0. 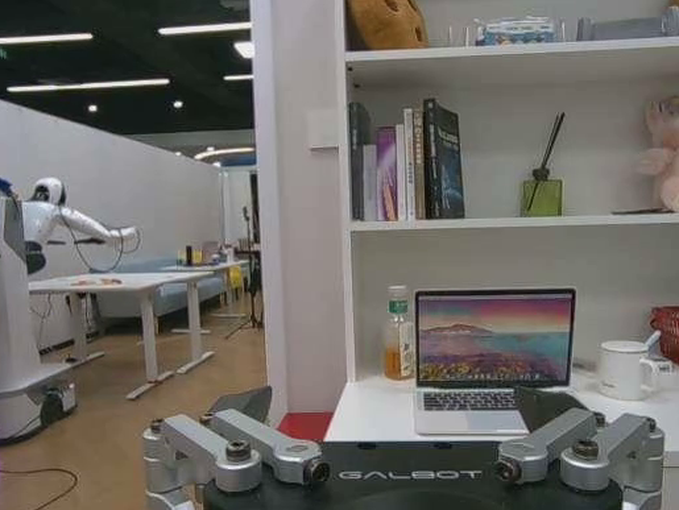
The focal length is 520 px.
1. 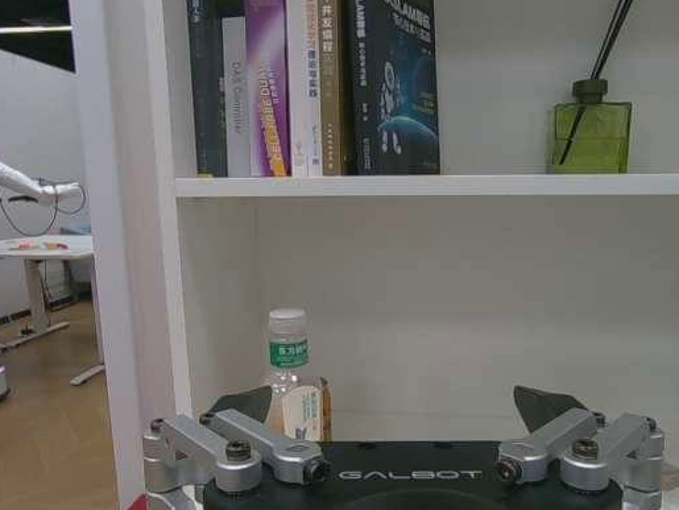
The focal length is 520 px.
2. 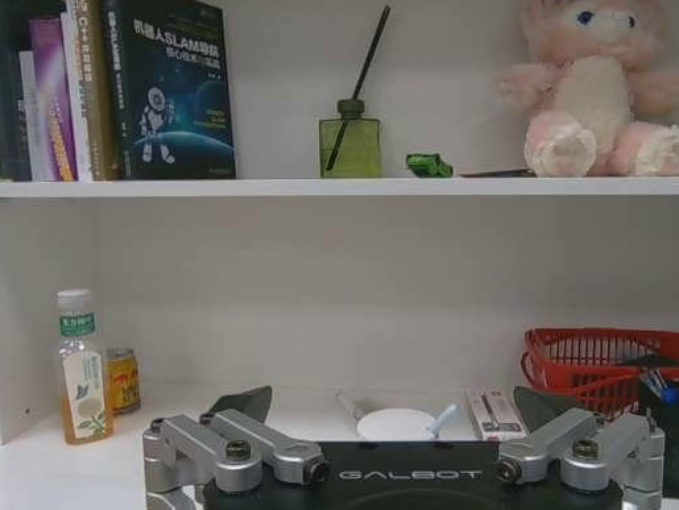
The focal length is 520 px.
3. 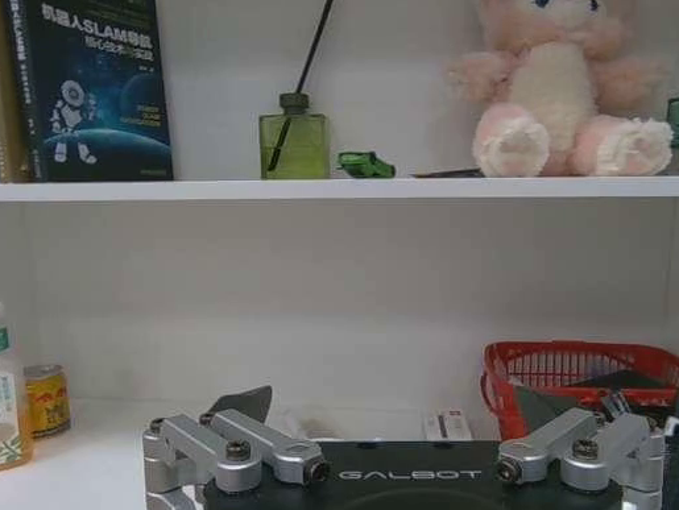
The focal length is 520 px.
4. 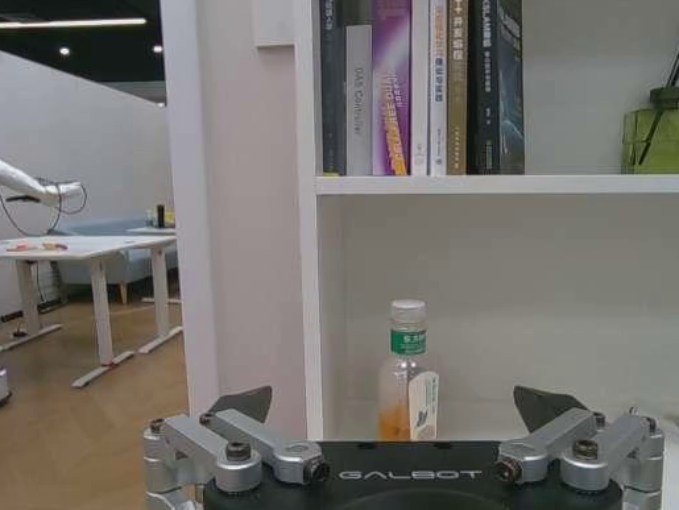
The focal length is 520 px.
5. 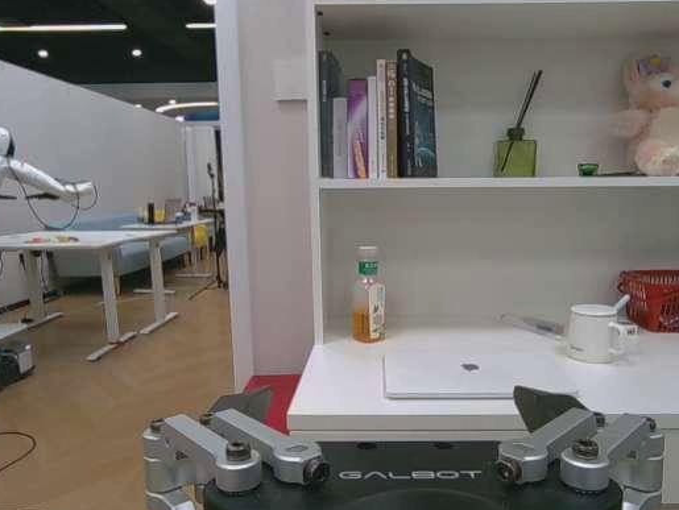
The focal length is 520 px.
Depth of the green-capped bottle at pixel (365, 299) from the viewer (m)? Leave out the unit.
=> 1.083
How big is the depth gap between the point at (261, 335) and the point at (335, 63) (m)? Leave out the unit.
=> 0.235
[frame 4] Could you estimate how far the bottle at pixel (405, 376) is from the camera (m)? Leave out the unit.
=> 0.573
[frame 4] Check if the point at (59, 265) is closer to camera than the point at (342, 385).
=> no
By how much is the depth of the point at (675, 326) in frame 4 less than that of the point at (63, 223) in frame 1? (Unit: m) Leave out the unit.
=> 3.586
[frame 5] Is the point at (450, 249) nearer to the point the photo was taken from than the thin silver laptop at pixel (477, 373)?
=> no
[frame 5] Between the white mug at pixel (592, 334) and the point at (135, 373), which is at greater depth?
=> point at (135, 373)
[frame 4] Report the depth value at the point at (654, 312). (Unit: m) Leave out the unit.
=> 0.744
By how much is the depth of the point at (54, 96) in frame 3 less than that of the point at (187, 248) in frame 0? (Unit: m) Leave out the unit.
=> 4.937
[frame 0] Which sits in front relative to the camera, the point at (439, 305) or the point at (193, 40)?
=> point at (439, 305)
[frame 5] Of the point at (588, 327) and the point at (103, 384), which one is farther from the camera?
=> point at (103, 384)
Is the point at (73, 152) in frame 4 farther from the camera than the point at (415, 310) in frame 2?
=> yes
